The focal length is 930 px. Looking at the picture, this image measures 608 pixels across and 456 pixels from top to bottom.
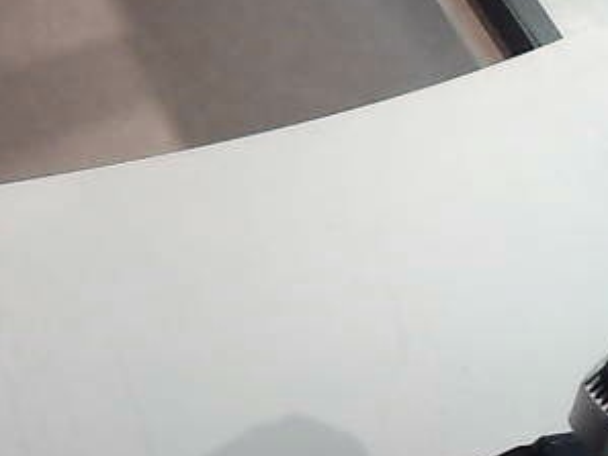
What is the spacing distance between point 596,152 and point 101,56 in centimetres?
108.5

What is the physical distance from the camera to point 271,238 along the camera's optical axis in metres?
0.441

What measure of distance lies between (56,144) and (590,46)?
935 millimetres

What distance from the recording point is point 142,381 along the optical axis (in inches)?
14.91

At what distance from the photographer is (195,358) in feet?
1.288

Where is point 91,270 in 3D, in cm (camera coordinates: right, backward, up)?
(-9.1, -40.0, -1.9)

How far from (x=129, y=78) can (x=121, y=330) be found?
1151 mm

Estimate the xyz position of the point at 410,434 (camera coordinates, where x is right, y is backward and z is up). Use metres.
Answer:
(0.047, -0.406, -0.092)

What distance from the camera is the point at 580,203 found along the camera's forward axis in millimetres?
527

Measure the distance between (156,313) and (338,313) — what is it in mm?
85

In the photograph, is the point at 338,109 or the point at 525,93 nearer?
the point at 525,93

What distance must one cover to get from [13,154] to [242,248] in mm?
992

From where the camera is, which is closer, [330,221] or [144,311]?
[144,311]

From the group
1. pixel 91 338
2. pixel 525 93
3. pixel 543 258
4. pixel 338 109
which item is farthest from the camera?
pixel 338 109

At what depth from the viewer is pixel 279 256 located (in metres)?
0.437

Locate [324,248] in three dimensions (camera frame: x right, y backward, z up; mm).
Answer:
(10, -449, -10)

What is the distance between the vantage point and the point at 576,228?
51.4 cm

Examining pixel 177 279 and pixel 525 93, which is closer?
pixel 177 279

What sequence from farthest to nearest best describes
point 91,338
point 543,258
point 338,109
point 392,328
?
point 338,109 → point 543,258 → point 392,328 → point 91,338

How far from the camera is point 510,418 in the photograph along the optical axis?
42.8 centimetres

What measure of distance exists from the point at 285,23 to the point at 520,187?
1.216m

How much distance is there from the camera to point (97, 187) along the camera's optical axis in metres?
0.425

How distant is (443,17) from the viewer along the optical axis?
182.7 centimetres
